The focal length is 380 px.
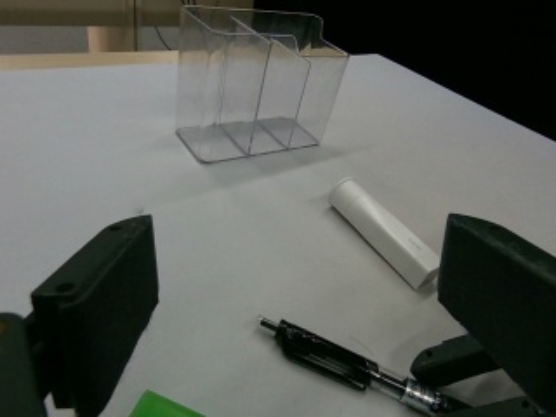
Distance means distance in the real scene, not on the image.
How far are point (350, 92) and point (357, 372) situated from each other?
15.56 inches

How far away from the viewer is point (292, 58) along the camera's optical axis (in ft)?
0.909

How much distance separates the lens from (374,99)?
494mm

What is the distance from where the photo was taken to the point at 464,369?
0.171 metres

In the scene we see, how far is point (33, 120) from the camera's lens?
0.966ft

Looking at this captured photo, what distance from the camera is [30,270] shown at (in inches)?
7.43

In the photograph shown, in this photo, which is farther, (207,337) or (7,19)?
(7,19)

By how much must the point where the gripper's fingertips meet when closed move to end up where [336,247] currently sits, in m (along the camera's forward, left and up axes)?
(0.140, -0.032, -0.019)

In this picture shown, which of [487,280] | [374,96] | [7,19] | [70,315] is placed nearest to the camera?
[70,315]

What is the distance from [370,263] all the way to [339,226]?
37 millimetres

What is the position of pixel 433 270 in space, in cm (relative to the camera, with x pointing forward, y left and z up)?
(22.7, -9.3, -3.7)

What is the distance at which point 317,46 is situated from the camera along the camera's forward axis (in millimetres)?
333

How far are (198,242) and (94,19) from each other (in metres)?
1.648

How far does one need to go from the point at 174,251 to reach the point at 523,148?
45.3cm

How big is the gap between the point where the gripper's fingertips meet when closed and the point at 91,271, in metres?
0.062

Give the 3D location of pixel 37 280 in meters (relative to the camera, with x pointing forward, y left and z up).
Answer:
(0.185, 0.121, -0.036)

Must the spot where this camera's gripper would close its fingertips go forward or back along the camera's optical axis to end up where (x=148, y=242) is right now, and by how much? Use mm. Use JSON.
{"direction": "back", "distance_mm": 26}

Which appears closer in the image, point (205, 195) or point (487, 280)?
point (487, 280)

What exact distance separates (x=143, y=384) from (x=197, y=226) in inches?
4.10

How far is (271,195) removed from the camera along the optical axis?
0.935ft

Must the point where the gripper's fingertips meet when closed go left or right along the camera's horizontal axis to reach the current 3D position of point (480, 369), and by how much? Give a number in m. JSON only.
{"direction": "right", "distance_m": 0.084}

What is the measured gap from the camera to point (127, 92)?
0.368 m

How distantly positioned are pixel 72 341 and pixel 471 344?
0.539ft

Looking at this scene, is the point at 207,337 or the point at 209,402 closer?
the point at 209,402

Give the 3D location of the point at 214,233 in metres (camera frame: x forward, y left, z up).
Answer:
(0.239, 0.040, -0.016)

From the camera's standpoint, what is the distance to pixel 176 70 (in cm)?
43.9

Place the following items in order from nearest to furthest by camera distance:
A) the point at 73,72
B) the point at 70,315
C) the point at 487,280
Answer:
1. the point at 70,315
2. the point at 487,280
3. the point at 73,72
